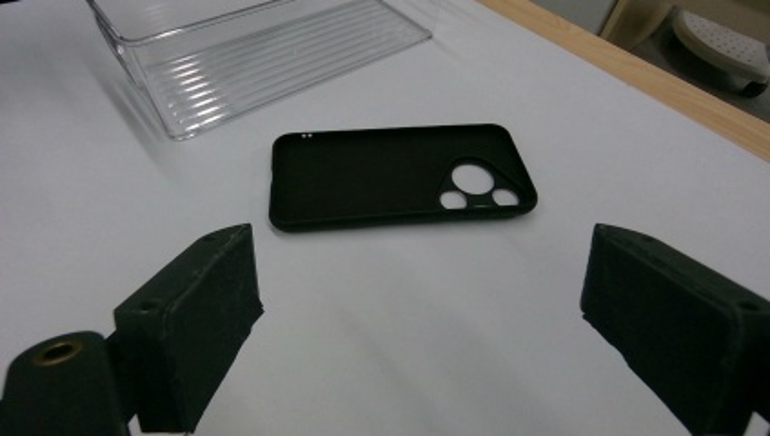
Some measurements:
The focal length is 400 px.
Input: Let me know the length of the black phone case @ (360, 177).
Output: about 0.171m
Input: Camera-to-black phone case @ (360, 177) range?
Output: about 0.262m
